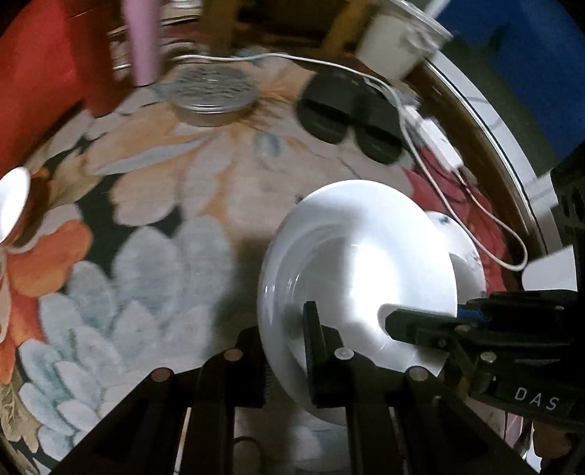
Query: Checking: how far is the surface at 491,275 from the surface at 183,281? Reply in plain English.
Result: The distance from the surface at 491,275 to the surface at 183,281 is 0.566 meters.
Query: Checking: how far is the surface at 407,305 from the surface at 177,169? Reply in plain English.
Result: The distance from the surface at 407,305 to the surface at 177,169 is 0.280 meters.
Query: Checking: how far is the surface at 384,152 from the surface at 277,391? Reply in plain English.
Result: The distance from the surface at 384,152 to the surface at 277,391 is 0.364 meters.
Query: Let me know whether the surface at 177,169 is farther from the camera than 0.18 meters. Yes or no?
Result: yes
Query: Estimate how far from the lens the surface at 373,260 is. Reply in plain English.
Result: The surface at 373,260 sits 0.138 meters from the camera.
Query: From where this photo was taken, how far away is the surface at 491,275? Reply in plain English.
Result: The surface at 491,275 lies at roughly 0.385 meters from the camera.
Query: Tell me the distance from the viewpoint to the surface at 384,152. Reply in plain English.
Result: The camera depth at the surface at 384,152 is 0.352 meters.
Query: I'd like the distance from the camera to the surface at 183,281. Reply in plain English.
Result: The camera sees the surface at 183,281 at a depth of 0.223 meters.
